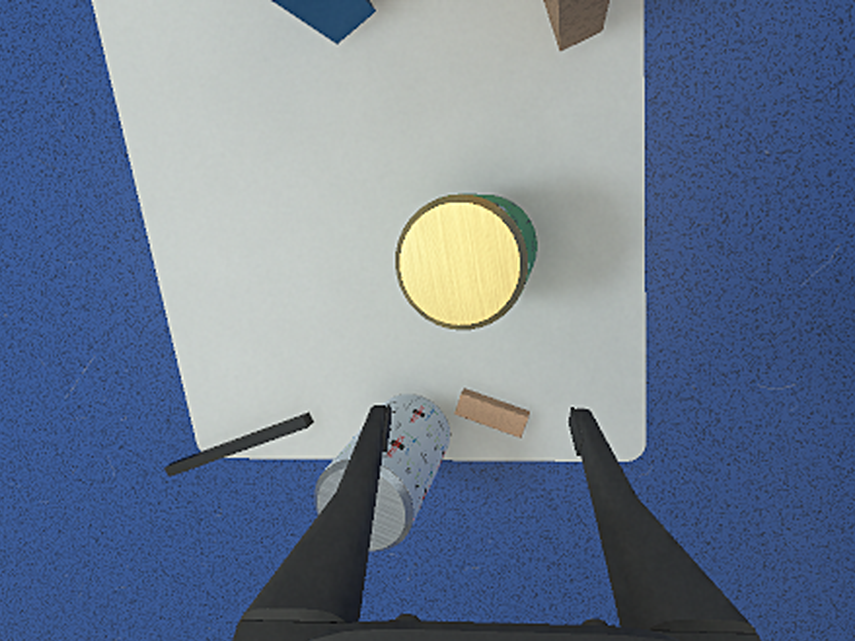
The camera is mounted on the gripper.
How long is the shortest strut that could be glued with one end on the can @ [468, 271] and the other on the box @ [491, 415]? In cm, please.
Roughly 7 centimetres
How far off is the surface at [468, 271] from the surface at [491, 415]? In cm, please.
Roughly 16 centimetres
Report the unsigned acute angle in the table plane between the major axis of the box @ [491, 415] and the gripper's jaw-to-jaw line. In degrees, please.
Roughly 16 degrees
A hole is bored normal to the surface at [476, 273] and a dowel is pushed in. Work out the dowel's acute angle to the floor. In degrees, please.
Roughly 90 degrees
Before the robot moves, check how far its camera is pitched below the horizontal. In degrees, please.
Roughly 71 degrees
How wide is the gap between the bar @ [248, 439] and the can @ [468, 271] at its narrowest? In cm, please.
Roughly 17 centimetres
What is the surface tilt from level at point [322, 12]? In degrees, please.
Roughly 90 degrees
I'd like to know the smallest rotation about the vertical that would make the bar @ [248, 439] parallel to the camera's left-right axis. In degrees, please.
Roughly 24 degrees
